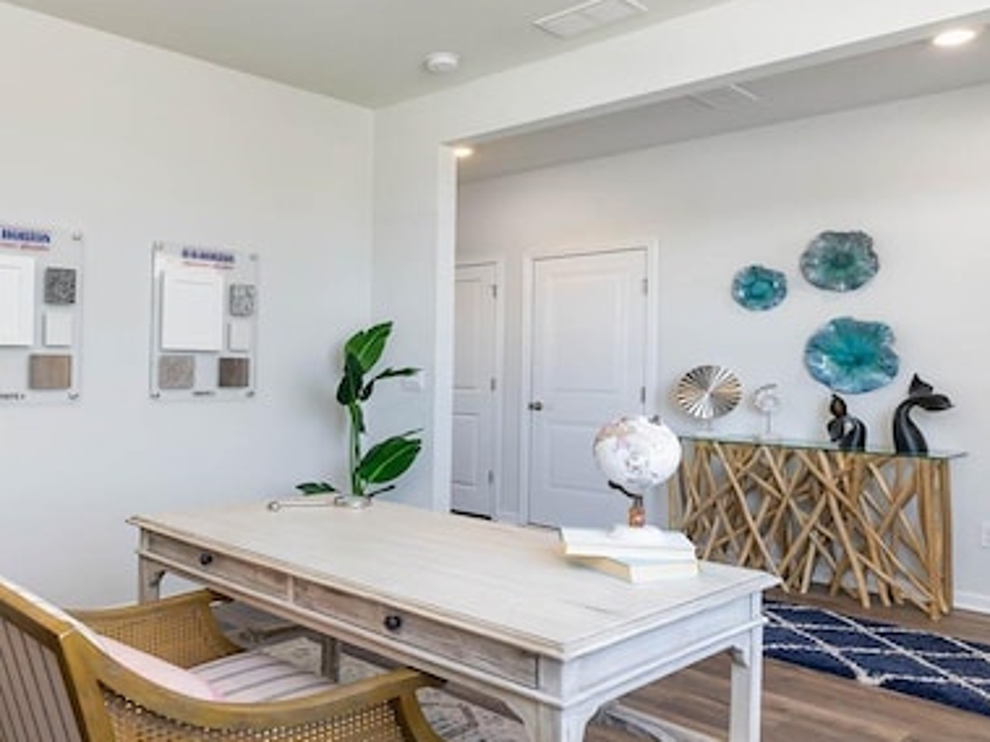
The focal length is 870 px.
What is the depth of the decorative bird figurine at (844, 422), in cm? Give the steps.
Opposite edges: (841, 396), (841, 450)
Real size ~ 27.0 cm
Apparent size = 450 - 396 = 54 px
Distance = focal length * real size / apparent size = 870 * 27.0 / 54 = 435.0 cm
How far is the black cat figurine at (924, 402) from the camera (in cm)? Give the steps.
Opposite edges: (932, 385), (897, 454)
Real size ~ 36.8 cm
Apparent size = sqrt((932 - 897)**2 + (454 - 385)**2) = 77 px
Distance = focal length * real size / apparent size = 870 * 36.8 / 77 = 415.8 cm
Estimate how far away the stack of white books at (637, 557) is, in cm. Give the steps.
Opposite edges: (563, 553), (696, 553)
Real size ~ 28.8 cm
Apparent size = 696 - 563 = 133 px
Distance = focal length * real size / apparent size = 870 * 28.8 / 133 = 188.4 cm
